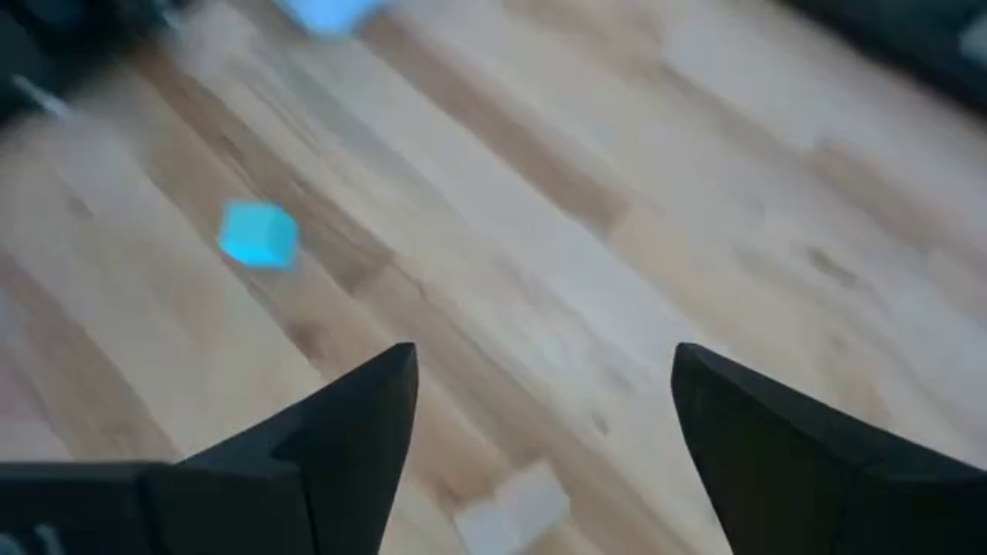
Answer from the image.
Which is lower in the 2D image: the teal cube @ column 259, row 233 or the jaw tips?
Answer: the jaw tips
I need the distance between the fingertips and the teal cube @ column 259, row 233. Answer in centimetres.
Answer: 24.4 centimeters
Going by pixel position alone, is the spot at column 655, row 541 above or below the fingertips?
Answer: below
